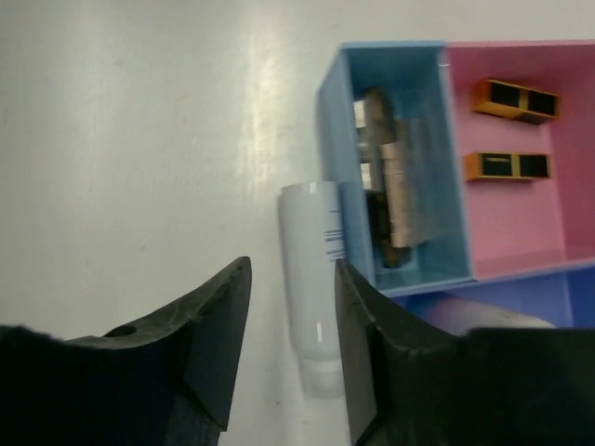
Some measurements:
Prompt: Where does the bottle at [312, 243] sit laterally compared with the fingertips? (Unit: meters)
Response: right: 0.010 meters

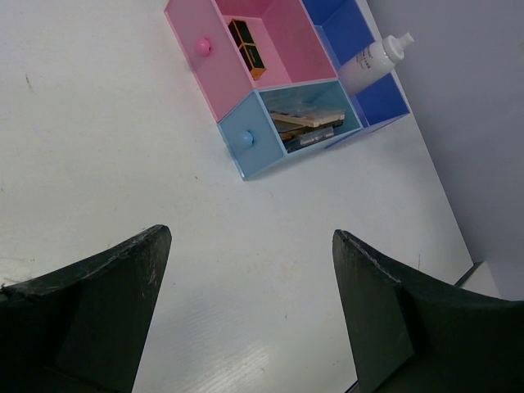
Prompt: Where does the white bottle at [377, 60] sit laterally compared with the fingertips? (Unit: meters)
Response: right: 0.151 meters

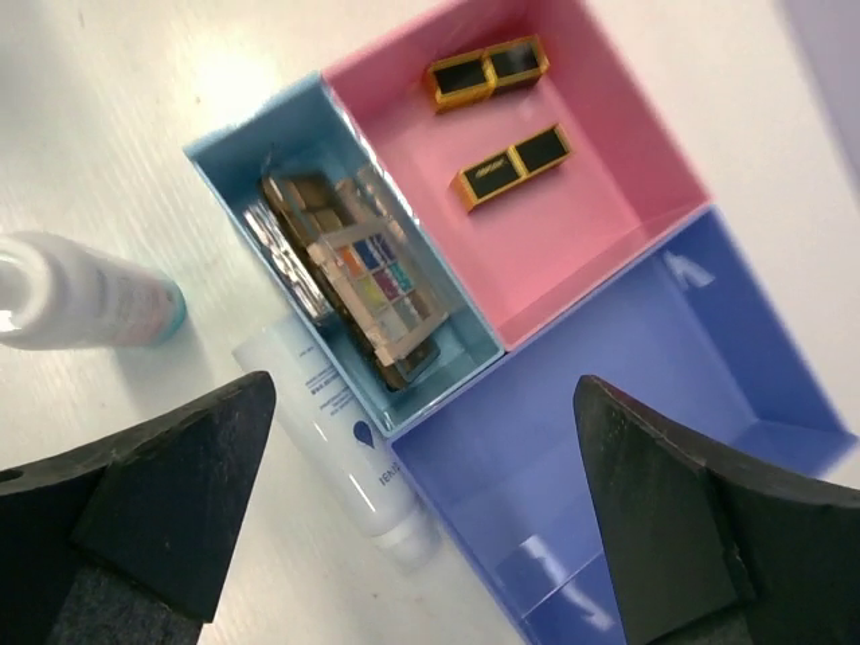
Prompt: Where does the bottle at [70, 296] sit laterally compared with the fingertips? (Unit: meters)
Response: left: 0.125 meters

